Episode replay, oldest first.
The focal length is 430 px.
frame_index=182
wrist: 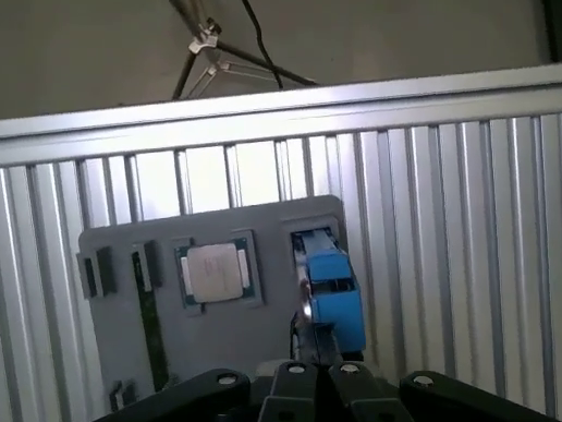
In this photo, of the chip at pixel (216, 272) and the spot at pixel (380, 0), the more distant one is the spot at pixel (380, 0).
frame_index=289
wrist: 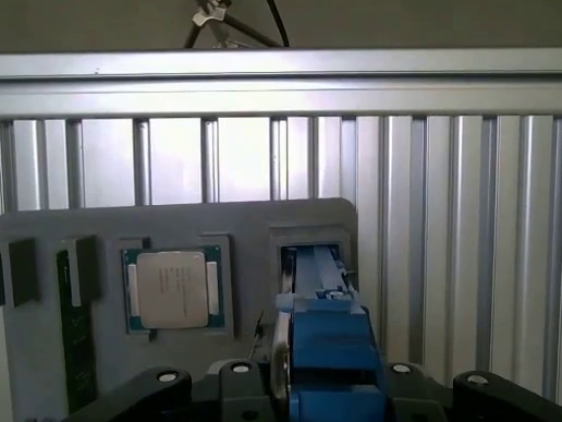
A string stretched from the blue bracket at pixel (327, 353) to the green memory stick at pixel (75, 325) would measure seventeen centimetres.
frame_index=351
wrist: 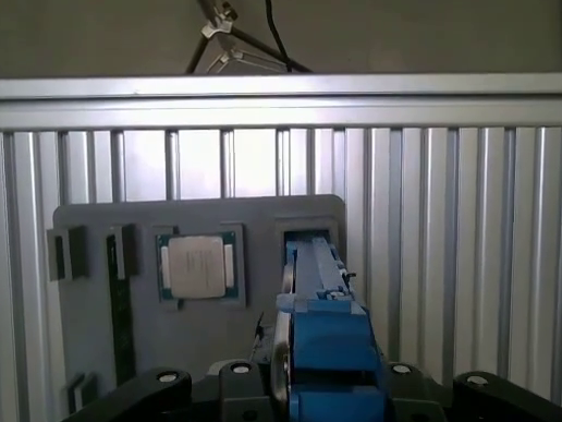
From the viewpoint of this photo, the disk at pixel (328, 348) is eleven centimetres away.
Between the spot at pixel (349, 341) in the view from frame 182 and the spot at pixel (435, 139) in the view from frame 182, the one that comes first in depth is the spot at pixel (349, 341) in the view from frame 182.
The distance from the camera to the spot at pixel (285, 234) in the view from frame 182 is thirty-two centimetres.
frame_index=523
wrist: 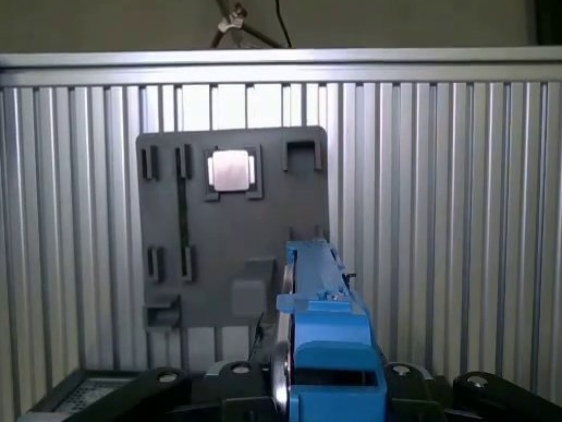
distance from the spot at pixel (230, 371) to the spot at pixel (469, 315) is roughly forty-three centimetres
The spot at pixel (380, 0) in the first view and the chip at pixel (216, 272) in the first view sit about one hundred three centimetres from each other.
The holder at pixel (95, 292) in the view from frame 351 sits thirty centimetres from the camera.
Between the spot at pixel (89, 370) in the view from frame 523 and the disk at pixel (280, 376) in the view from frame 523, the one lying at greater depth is the spot at pixel (89, 370) in the view from frame 523.
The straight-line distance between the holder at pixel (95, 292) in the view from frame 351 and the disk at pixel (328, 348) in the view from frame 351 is twenty-four centimetres.
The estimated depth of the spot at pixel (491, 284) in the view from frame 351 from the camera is thirty-one centimetres.
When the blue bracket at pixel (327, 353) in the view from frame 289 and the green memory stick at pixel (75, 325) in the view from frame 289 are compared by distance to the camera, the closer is the blue bracket.
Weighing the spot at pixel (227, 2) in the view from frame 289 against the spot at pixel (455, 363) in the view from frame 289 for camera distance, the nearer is the spot at pixel (455, 363) in the view from frame 289.
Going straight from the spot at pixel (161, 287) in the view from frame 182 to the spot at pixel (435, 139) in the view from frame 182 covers twenty-four centimetres.
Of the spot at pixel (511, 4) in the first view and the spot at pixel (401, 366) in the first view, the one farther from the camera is the spot at pixel (511, 4) in the first view.
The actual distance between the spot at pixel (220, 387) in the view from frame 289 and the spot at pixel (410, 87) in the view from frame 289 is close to twenty centimetres.
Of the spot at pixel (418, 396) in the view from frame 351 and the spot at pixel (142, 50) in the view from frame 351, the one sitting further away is the spot at pixel (142, 50) in the view from frame 351.
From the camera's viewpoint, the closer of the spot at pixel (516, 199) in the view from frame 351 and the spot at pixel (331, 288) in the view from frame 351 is the spot at pixel (331, 288) in the view from frame 351.
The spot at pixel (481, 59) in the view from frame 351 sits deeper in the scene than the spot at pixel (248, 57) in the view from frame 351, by eighteen centimetres.
